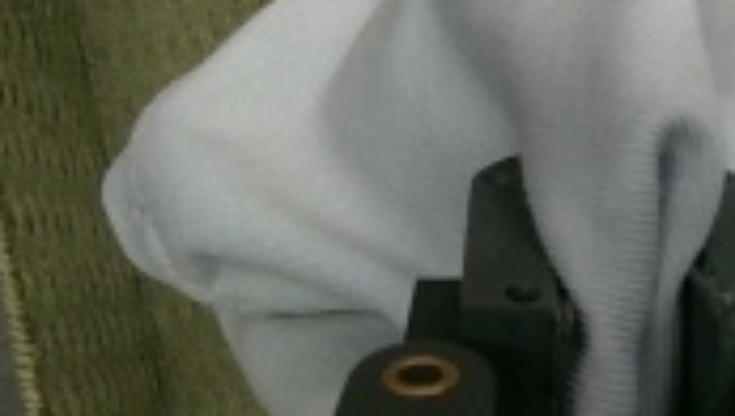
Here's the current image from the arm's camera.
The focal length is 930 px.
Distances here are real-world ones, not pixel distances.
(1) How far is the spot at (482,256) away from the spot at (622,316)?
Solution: 1.5 centimetres.
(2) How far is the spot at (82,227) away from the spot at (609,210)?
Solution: 36.6 centimetres.
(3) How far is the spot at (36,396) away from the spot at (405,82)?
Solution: 25.9 centimetres.
